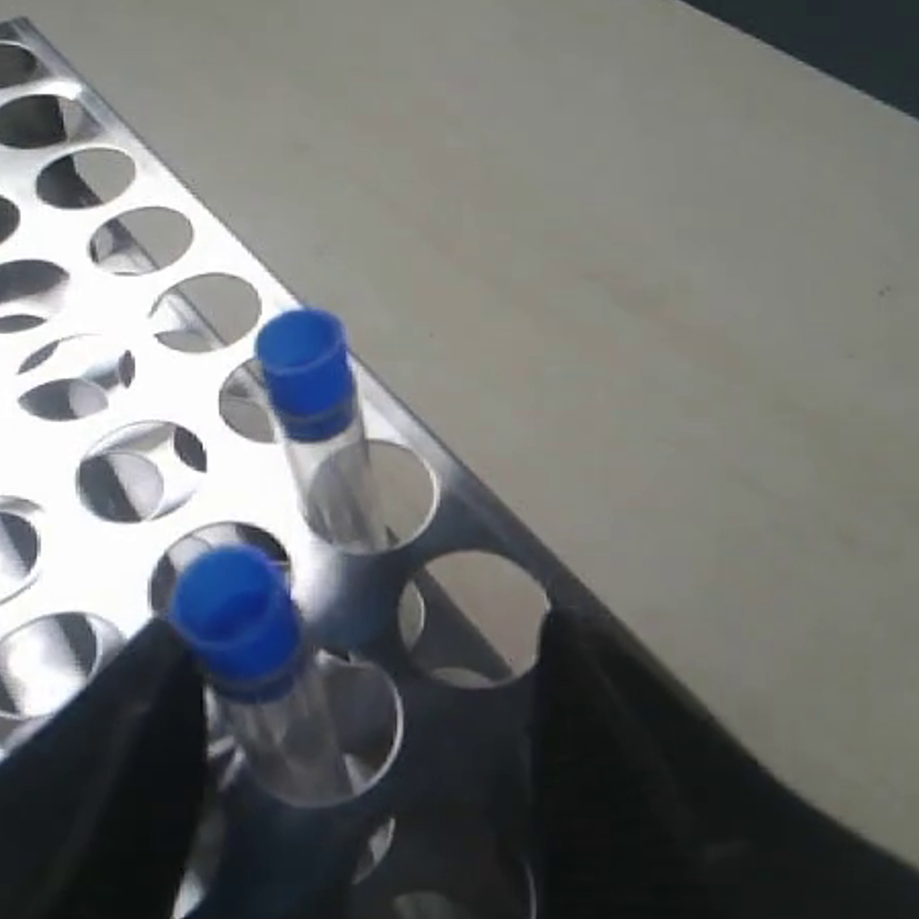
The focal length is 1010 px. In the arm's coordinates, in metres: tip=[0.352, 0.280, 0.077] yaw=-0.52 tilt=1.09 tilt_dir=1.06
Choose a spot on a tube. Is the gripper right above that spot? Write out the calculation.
Tube: at (238, 619)
Going straight down, the gripper lands at: (372, 732)
Offset right in the picture ≈ -0.014 m
Offset up in the picture ≈ -0.002 m
Picture right, in the arm's axes = (cos(yaw), sin(yaw)) = (cos(-0.52), sin(-0.52)) = (0.868, -0.497)
Picture up, in the arm's axes = (-sin(yaw), cos(yaw)) = (0.497, 0.868)
Move = offset right × picture right + offset up × picture up = -0.014 × (0.868, -0.497) + (-0.002) × (0.497, 0.868) = (-0.013, 0.005) m
Goal = tip + move = (0.352, 0.280) + (-0.013, 0.005) = (0.339, 0.285) m
Distance to move = √((-0.013)² + 0.005²) = 0.014 m
Lined up (within 0.02 m)? 0.014 < 0.02, so yes
